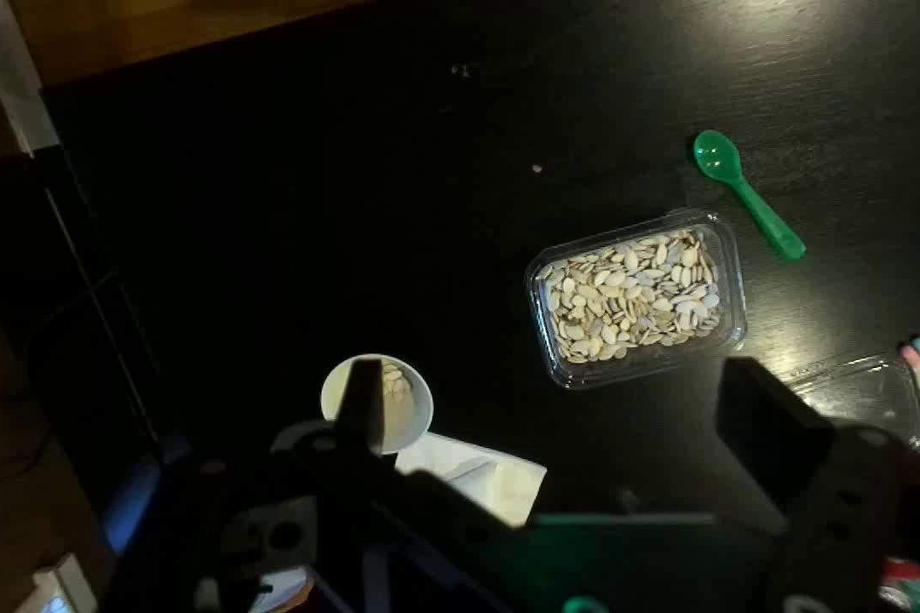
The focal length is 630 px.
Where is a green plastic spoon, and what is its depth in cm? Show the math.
Pixel: (714, 147)
Endpoints: (697, 136), (805, 249)
Size in the image = sqrt((805 - 697)**2 + (249 - 136)**2) = 156 px
True size ~ 14.9 cm
Distance from the camera = focal length * true size / size in the image = 630 * 14.9 / 156 = 60.2 cm
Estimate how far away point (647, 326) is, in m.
0.600
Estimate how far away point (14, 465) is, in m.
1.198
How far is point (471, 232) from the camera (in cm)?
62.3
